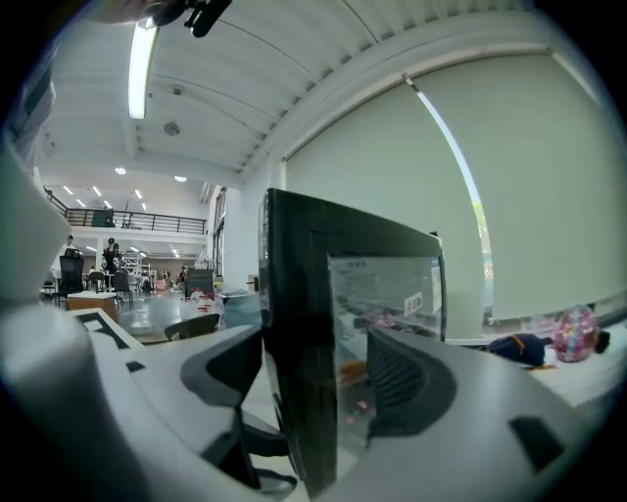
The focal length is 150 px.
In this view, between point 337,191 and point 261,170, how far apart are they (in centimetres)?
139.9

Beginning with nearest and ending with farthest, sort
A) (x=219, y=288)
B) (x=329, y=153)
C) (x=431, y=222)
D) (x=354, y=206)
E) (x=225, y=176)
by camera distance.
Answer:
(x=431, y=222) → (x=354, y=206) → (x=329, y=153) → (x=225, y=176) → (x=219, y=288)

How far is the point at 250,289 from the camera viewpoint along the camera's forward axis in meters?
1.759

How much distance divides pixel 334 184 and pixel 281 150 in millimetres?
1100

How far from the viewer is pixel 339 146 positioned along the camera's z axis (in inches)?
50.22

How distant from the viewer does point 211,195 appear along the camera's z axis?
5.464 meters

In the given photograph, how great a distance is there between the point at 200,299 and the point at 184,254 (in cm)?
564.0

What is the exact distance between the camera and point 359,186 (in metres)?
1.141

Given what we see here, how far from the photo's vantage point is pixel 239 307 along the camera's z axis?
1.272 metres

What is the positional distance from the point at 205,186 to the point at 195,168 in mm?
4120

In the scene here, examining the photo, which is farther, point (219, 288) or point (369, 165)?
point (219, 288)

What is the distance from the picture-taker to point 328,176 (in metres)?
1.366

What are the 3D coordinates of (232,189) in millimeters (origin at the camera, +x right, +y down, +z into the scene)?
(-1881, -1447, 2995)

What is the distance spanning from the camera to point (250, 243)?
203.9 centimetres

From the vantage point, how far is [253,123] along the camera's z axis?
59.02 inches

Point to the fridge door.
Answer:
[299, 295]

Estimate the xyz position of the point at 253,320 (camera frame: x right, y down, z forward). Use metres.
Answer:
(-0.615, 0.674, 1.347)

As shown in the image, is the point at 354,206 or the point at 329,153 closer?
the point at 354,206
